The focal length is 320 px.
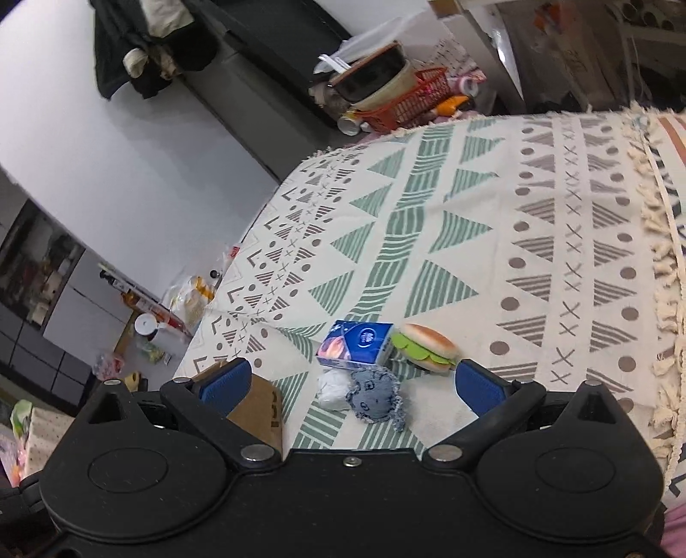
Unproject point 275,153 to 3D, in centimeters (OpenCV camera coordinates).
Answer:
(-40.0, -67.8, 154.7)

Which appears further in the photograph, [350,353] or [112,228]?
[112,228]

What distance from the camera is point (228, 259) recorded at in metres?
1.455

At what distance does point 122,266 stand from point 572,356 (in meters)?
1.550

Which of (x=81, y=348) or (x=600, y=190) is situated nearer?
(x=600, y=190)

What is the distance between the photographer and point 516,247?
30.3 cm

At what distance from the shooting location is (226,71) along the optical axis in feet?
3.669

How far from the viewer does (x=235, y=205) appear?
1.581 meters

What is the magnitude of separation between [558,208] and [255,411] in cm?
40.7

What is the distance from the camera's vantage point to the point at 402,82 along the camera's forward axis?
508 millimetres

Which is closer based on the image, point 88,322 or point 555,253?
point 555,253

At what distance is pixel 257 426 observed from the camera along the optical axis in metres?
0.320

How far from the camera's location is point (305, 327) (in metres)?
0.417

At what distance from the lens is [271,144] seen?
1.498m

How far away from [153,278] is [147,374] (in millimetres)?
770

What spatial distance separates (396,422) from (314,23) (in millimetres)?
1017

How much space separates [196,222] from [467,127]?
136.2cm

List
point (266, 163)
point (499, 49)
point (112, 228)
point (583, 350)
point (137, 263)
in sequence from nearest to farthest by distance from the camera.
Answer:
point (583, 350), point (499, 49), point (112, 228), point (137, 263), point (266, 163)

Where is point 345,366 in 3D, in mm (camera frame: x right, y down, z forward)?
(-7, 82, 307)

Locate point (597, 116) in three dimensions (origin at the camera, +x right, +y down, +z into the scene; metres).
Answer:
(0.352, -0.238, 0.311)

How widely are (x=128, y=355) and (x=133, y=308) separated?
14.74 inches

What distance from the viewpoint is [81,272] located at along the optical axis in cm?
180.9

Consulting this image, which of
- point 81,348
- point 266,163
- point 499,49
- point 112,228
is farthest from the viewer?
point 81,348
